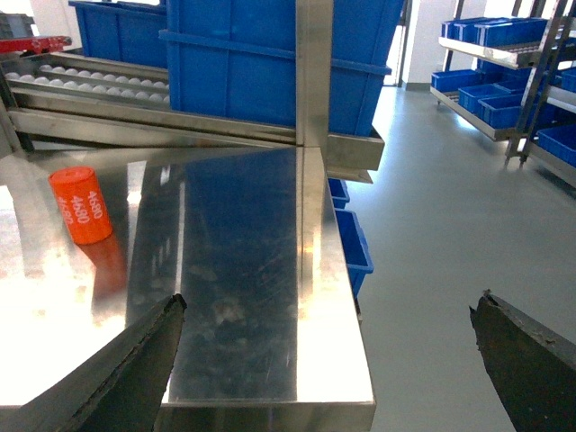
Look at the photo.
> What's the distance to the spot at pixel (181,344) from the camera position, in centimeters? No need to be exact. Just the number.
31
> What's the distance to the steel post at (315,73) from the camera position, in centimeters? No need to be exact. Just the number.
67
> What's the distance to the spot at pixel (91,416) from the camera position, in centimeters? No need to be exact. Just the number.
7
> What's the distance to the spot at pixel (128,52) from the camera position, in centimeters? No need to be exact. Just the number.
117
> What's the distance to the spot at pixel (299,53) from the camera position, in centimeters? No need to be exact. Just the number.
65
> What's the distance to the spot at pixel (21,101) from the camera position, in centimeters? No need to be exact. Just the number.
75
